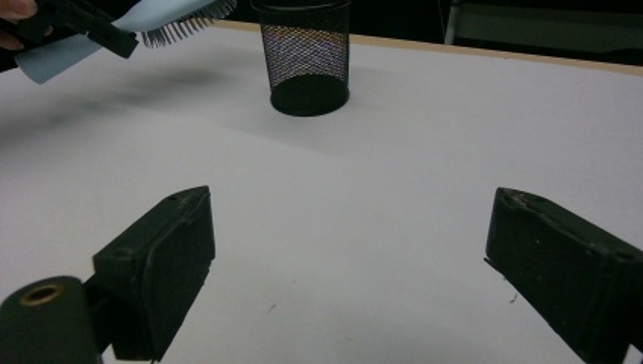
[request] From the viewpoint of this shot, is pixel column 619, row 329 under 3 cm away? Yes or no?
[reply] No
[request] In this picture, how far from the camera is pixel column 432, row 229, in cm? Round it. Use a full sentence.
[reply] The distance from the camera to pixel column 432, row 229 is 21 cm.
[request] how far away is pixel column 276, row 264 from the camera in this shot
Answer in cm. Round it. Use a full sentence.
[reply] From where the picture was taken, pixel column 276, row 264 is about 20 cm away.
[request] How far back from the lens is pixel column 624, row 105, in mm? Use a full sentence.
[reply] The depth of pixel column 624, row 105 is 306 mm.
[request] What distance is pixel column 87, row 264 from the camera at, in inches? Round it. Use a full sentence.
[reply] Looking through the camera, pixel column 87, row 264 is about 8 in away.
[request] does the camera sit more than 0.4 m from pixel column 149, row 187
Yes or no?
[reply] No
